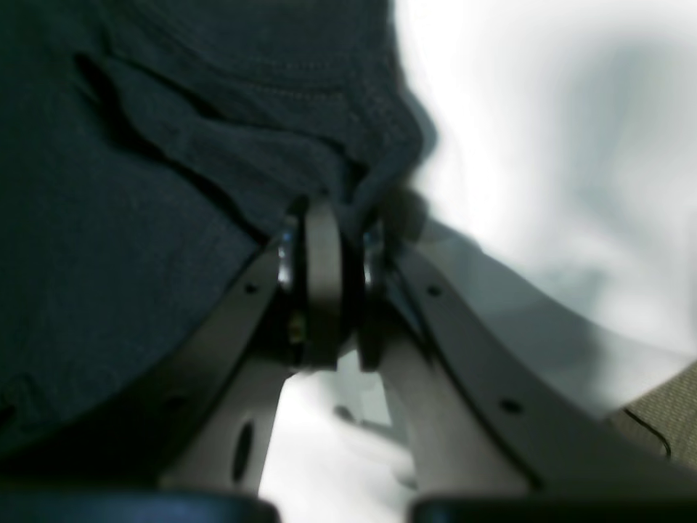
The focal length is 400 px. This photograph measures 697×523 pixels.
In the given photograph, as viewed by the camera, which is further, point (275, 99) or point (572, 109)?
point (275, 99)

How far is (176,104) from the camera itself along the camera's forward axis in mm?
146

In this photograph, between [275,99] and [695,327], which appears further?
[275,99]

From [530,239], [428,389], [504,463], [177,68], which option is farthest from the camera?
[177,68]

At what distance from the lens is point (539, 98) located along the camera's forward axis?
0.094 m

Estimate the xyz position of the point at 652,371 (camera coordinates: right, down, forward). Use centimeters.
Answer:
(7.2, 2.6, 9.5)

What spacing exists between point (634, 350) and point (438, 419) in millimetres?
58

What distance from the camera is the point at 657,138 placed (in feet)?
0.280

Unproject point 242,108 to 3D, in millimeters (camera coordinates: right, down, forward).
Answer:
(-36, -52, 135)

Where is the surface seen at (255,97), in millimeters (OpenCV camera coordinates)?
(-31, -55, 132)

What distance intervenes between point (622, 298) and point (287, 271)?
7.7 cm

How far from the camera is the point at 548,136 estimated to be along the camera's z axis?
94 millimetres

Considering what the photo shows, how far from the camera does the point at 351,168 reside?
116mm

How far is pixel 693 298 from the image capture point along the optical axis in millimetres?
87

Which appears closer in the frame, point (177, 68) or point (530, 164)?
point (530, 164)

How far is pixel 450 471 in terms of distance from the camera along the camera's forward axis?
6.7 centimetres

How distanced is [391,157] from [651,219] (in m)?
0.060

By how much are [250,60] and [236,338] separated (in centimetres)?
10.1

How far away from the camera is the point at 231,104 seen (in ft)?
0.449

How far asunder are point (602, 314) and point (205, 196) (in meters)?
0.130

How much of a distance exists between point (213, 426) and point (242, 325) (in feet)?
0.072

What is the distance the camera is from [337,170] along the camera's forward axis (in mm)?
117

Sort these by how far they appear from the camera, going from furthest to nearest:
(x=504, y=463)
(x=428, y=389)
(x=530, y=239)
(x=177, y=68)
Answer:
(x=177, y=68)
(x=530, y=239)
(x=428, y=389)
(x=504, y=463)
